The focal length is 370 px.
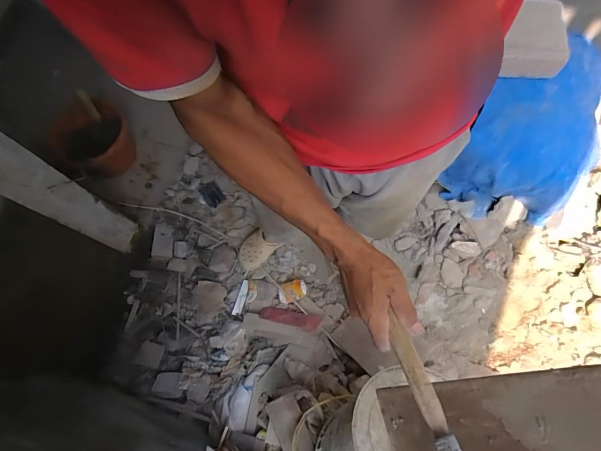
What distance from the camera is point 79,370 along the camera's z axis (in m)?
1.258

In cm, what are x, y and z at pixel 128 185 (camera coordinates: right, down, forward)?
(-75.7, -17.7, 162.1)

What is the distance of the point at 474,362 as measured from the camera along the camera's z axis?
4.179 feet

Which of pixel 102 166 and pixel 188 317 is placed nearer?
pixel 188 317

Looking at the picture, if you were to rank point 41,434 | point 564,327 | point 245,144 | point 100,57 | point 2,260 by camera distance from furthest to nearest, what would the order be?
point 564,327, point 41,434, point 2,260, point 245,144, point 100,57

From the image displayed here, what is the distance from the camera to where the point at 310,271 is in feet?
4.633

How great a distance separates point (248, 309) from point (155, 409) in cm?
44.1

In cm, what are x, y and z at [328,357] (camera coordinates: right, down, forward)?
(9.6, 45.5, 126.3)

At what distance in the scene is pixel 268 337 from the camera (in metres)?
1.334

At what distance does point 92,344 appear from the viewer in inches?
52.94

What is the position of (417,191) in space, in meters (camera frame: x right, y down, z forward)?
(0.218, -0.064, 0.687)

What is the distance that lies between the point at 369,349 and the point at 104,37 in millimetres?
1158

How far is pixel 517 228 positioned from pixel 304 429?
1.025 meters

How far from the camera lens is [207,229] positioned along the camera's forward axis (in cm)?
157.7

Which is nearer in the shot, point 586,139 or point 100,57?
point 100,57

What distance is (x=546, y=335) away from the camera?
1337 millimetres

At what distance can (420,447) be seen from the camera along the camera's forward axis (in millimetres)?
587

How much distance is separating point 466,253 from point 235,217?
2.974 ft

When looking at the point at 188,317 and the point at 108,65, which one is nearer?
the point at 108,65

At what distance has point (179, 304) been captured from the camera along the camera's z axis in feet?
4.835

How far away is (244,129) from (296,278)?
41.10 inches

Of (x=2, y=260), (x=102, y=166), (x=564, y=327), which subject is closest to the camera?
(x=2, y=260)

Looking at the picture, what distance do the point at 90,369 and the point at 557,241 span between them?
1802mm
